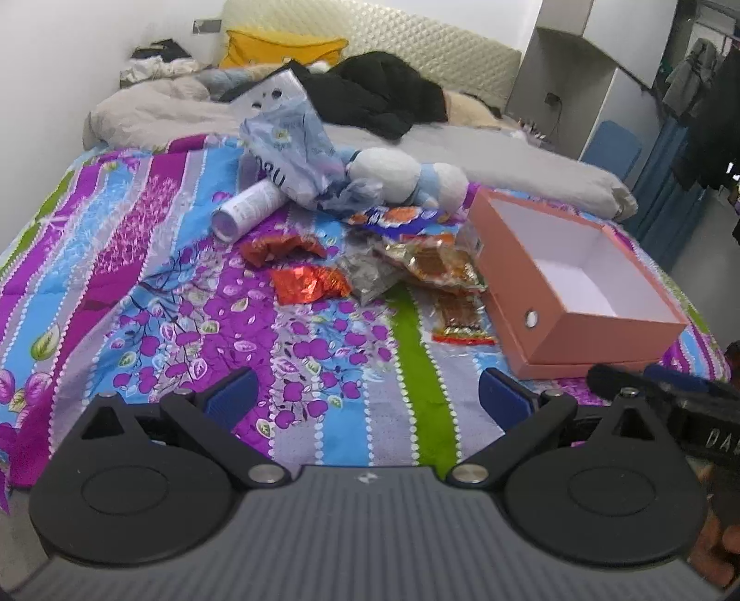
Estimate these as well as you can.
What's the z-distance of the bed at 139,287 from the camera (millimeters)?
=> That's 334mm.
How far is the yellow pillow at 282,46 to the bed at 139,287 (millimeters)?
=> 1676mm
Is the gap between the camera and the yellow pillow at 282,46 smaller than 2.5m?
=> yes
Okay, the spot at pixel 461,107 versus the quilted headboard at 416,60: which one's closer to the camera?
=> The closer one is the spot at pixel 461,107.
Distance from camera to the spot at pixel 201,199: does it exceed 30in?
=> no
